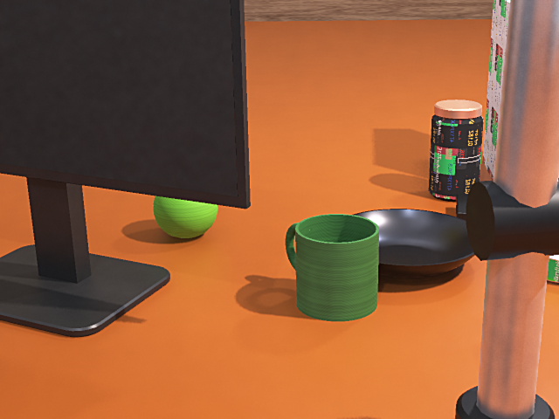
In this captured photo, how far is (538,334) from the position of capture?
1.954 ft

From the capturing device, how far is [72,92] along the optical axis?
82.6 cm

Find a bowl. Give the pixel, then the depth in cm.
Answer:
[419,242], 102.7 cm

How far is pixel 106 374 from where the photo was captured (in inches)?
29.73

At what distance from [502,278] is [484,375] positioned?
0.08 m

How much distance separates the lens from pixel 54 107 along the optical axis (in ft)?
2.76

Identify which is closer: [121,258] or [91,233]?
[121,258]

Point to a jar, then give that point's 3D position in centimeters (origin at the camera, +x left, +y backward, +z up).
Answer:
(455, 147), at (-24.6, -115.4, 8.6)

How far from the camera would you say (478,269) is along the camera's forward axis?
0.96m

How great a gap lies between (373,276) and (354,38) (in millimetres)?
2024

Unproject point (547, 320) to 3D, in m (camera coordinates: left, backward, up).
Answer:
(-0.272, -0.837, -0.113)

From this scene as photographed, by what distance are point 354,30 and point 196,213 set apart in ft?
6.74

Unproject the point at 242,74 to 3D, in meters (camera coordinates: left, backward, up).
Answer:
(0.033, -0.737, 0.121)

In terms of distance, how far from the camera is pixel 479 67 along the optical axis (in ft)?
7.24

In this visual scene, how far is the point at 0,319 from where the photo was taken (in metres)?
0.86

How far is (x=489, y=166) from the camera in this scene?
51.36 inches

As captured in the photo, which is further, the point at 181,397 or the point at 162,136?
the point at 162,136

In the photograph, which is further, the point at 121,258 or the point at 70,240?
the point at 121,258

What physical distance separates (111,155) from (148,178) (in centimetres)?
4.6
